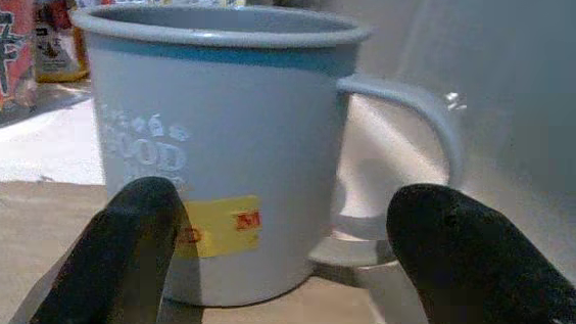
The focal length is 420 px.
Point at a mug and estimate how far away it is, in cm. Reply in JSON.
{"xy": [225, 144], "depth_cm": 9.6}
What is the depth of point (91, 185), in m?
0.190
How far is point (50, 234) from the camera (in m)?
0.154
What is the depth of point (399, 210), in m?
0.100
